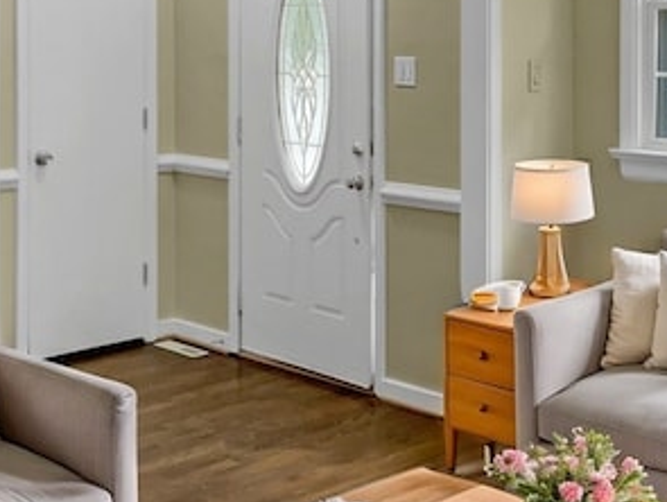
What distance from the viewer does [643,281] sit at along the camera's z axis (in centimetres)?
433

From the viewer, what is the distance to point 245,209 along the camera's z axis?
6.17 m

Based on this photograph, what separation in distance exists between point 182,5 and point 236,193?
992 millimetres

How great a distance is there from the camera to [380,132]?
5387mm

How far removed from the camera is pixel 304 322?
19.5ft

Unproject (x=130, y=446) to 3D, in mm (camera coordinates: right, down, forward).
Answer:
(-519, 500, 3444)

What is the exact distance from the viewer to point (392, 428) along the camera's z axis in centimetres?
515

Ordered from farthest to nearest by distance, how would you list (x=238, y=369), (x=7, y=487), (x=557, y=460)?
(x=238, y=369) > (x=7, y=487) > (x=557, y=460)

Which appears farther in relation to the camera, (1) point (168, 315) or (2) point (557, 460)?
(1) point (168, 315)

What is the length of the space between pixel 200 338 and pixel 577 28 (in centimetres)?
252

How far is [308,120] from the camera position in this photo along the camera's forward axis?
5.80m

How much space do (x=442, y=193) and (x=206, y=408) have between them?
133 cm

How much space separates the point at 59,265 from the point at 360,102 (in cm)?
171

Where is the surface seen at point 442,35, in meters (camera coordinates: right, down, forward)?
(0.42, -0.85, 5.08)

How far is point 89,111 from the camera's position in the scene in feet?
20.4

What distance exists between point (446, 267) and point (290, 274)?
3.34 ft

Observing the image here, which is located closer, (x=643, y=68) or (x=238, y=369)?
(x=643, y=68)

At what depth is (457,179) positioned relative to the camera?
5106mm

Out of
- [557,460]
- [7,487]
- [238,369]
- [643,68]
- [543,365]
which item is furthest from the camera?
[238,369]

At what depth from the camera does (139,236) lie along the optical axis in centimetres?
649

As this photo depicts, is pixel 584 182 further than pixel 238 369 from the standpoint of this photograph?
No

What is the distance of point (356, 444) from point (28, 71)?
7.70 ft

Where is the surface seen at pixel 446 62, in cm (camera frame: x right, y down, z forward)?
(44, -74, 508)
